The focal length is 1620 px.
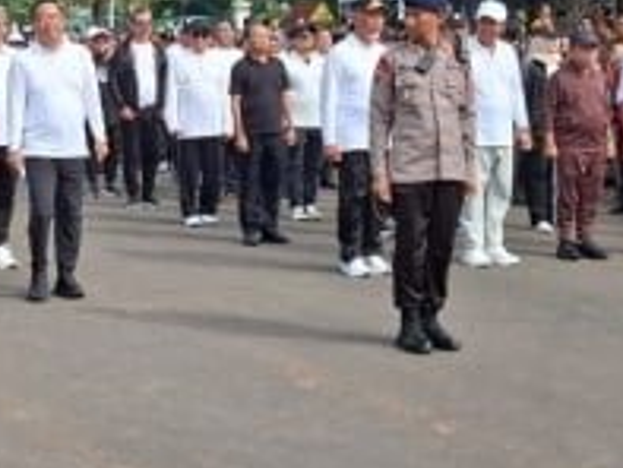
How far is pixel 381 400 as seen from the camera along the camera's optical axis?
765 cm

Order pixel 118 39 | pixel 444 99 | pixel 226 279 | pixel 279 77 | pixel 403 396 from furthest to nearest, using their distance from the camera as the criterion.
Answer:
pixel 118 39 → pixel 279 77 → pixel 226 279 → pixel 444 99 → pixel 403 396

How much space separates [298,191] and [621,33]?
396 cm

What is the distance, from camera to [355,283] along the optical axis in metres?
11.5

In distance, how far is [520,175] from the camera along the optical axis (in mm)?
16711

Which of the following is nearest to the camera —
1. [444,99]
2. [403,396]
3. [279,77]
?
[403,396]

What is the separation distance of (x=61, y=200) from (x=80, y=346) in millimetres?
2089

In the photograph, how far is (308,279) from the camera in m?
11.7

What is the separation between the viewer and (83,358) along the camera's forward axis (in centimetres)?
858

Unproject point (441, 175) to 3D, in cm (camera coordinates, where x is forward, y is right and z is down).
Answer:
(905, 71, -33)

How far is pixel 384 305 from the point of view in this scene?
10465 mm

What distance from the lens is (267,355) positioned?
8.70 m

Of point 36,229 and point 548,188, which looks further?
point 548,188

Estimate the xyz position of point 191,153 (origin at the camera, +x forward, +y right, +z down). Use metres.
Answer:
(15.74, -1.17, -0.78)

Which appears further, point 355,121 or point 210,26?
point 210,26

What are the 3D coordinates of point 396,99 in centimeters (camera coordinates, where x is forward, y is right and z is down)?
(919, 48, -76)

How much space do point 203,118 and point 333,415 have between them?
8.48 meters

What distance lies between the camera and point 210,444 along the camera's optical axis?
6.78 meters

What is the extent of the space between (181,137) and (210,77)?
2.27 ft

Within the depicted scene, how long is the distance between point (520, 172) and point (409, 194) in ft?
25.4

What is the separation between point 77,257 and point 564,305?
138 inches

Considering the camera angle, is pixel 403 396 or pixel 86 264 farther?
pixel 86 264

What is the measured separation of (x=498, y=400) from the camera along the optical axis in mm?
7696
